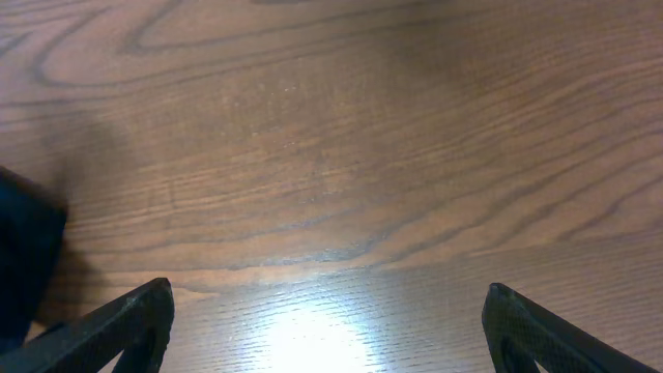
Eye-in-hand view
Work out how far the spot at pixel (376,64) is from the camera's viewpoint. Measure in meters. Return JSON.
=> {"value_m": 0.280}
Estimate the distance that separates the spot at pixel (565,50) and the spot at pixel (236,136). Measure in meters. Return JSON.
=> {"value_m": 0.274}
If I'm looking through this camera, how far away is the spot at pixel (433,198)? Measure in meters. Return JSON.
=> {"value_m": 0.271}
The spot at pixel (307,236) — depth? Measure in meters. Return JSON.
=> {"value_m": 0.287}
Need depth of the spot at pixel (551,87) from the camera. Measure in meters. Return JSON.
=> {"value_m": 0.258}
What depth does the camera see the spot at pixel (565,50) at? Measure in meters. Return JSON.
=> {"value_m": 0.257}
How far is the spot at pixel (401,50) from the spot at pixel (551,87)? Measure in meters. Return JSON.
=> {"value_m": 0.120}
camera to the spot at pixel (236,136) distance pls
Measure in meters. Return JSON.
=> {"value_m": 0.299}
